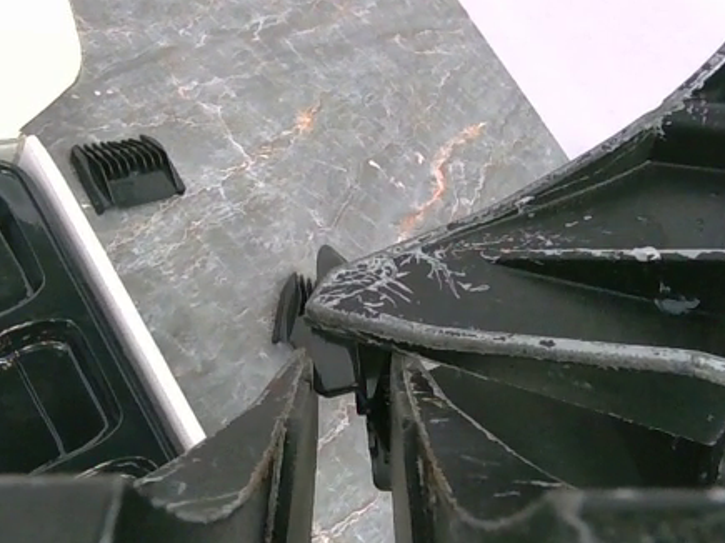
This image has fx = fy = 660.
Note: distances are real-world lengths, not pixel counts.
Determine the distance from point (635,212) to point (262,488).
Approx. 9.3 cm
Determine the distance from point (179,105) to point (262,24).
Approx. 11.5 cm
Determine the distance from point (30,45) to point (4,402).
Approx. 13.1 cm
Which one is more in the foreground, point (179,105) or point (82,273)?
Point (82,273)
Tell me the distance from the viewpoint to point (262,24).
Approx. 47.4 cm
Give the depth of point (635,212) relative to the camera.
Approx. 13.0 cm
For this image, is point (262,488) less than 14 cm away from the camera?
Yes
